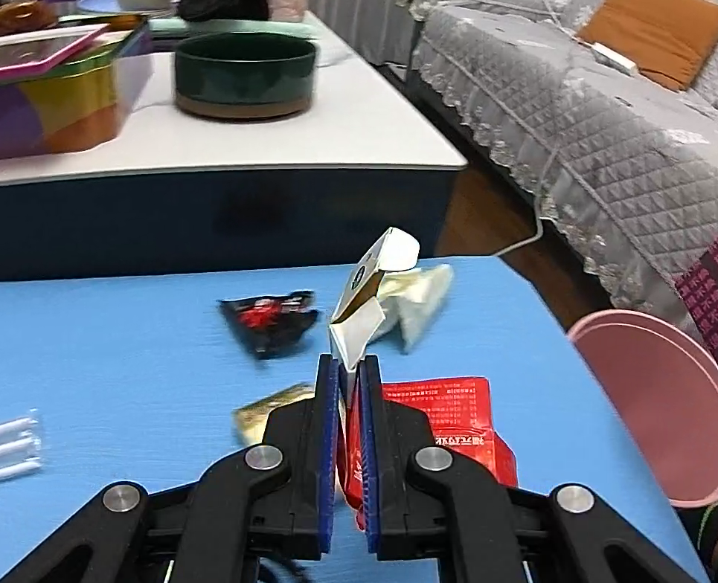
Q: Can you tell me whether the spot at pixel 211,296 or the spot at pixel 202,27 is closer to the camera?
A: the spot at pixel 211,296
Q: How far is the spot at pixel 202,27 from the spot at pixel 179,417 in cm?
A: 61.1cm
Q: Tell me the distance between the camera and the spot at pixel 430,580. Report lengths in cm.
A: 21.8cm
Q: Determine whether the spot at pixel 158,481 or the spot at pixel 179,417 is closer to the camera.
A: the spot at pixel 158,481
Q: How far does the camera sit from the spot at pixel 232,419 in cm?
A: 28.0cm
Q: how far away is the spot at pixel 684,559 from the camera in this shot
Report lengths in cm.
A: 22.0cm
Q: Please determine how far apart the spot at pixel 430,580 and the spot at pixel 684,559 are. Report lengths in cm.
A: 19.1cm
